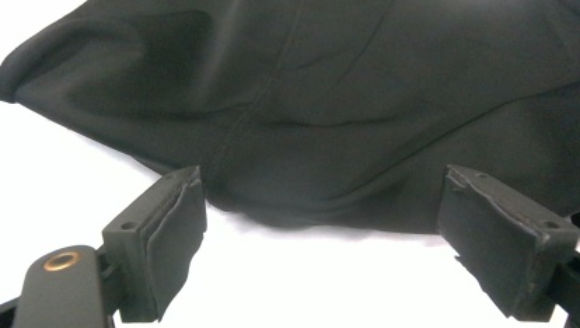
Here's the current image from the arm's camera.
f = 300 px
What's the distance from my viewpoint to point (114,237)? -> Point (114,237) lies at roughly 60 mm from the camera.
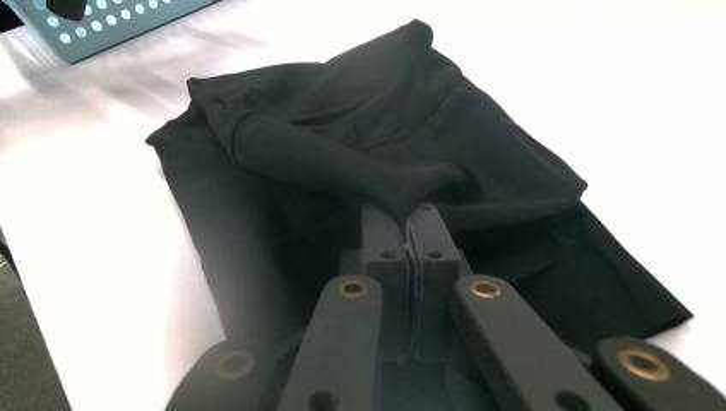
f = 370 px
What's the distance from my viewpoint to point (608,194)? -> Point (608,194) lies at roughly 197 mm from the camera.
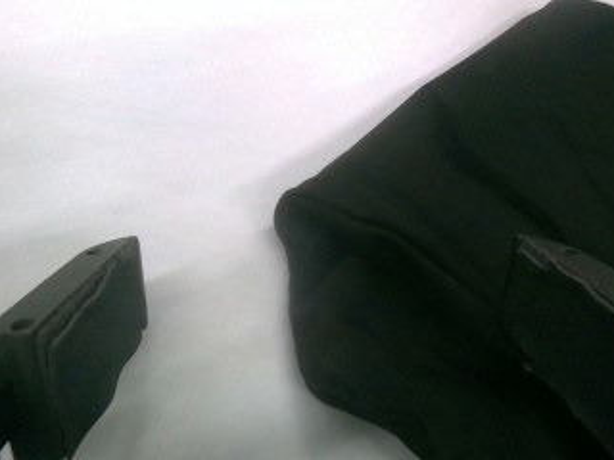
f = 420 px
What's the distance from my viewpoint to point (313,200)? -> Point (313,200) lies at roughly 113 mm from the camera.
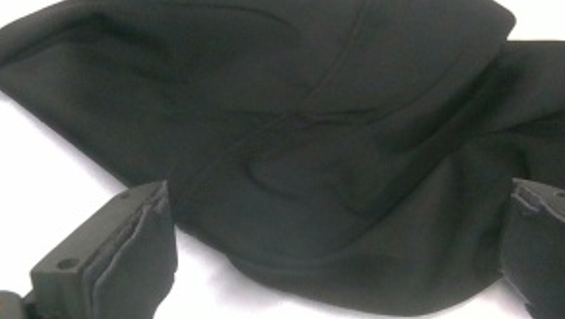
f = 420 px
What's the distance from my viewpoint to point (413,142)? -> Point (413,142) lies at roughly 216 mm from the camera.
